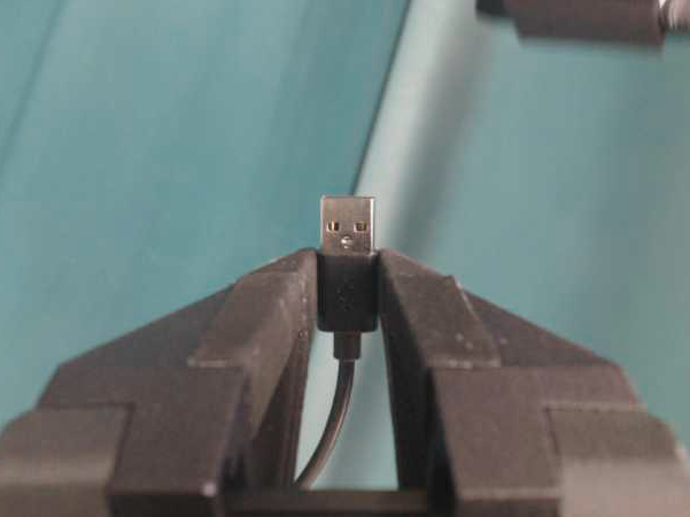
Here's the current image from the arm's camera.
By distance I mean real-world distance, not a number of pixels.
Q1. Point (524, 147) from point (517, 194), distance?
A1. 3.2 centimeters

Q2. Check whether the distance from the camera to point (638, 131) exceeds 30 centimeters. Write 1 for yes and 0 for no.
A2. 1

Q3. Compared with the USB plug at pixel (346, 282), is point (524, 147) closer to the camera? Write 1 for yes and 0 for no.
A3. 0

Q4. Kindly provide the distance between point (32, 432) and the USB plug at pixel (346, 282).
A4. 9.4 centimeters

Q5. Depth to point (362, 287), please.
A5. 15.8 centimeters

Q6. depth from camera for point (517, 194)
A6. 50.8 centimeters

